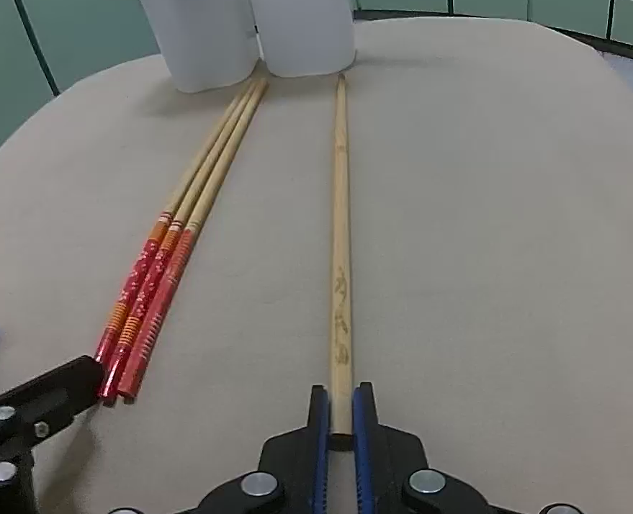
What's the range from the camera to pixel (73,465)?
(a) 251 mm
(b) 122 mm
=> b
Please report the distance between the lens and pixel (38,196).
(a) 255 mm
(b) 65 mm
(c) 129 mm
=> a
Pixel (230,466) vs pixel (13,485), which is nearer the lens?
(a) pixel (13,485)
(b) pixel (230,466)
=> a
